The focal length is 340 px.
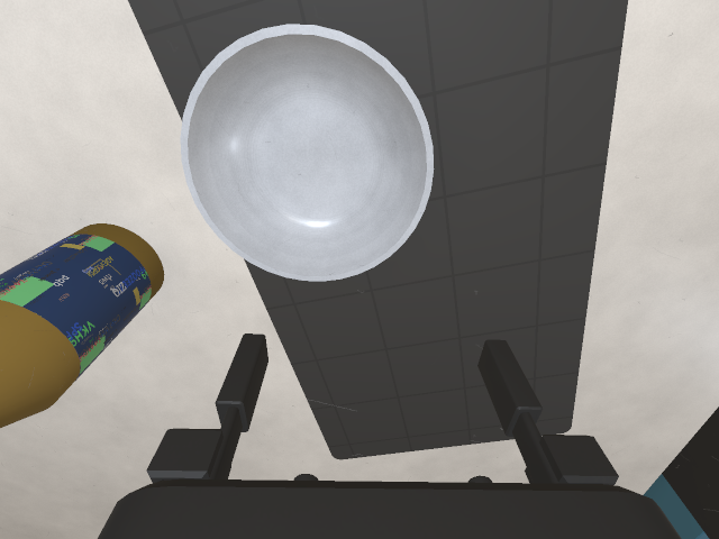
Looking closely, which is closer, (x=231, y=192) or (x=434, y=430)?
(x=231, y=192)

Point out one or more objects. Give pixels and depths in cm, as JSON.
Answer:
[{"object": "bowl", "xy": [307, 153], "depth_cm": 17.0}, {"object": "bottle", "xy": [69, 312], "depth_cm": 14.6}]

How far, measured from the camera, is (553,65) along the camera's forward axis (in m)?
0.153

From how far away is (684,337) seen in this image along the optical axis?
0.231 metres

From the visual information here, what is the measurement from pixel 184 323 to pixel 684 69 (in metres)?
0.302

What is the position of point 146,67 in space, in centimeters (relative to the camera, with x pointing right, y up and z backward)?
(-9.7, 9.1, -15.6)

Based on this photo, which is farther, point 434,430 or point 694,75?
point 434,430

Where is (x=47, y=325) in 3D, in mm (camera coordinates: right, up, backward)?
(-124, -22, -137)

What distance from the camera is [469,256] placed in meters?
0.202

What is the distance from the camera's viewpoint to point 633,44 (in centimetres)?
14.9

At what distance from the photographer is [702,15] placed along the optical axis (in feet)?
0.471

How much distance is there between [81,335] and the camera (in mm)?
149

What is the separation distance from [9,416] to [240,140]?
142 millimetres

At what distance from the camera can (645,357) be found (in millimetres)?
241

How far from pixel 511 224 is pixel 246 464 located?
302 millimetres

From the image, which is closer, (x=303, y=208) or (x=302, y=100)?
(x=302, y=100)

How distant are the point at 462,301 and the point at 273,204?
128 millimetres

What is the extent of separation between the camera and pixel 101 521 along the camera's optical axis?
0.373m
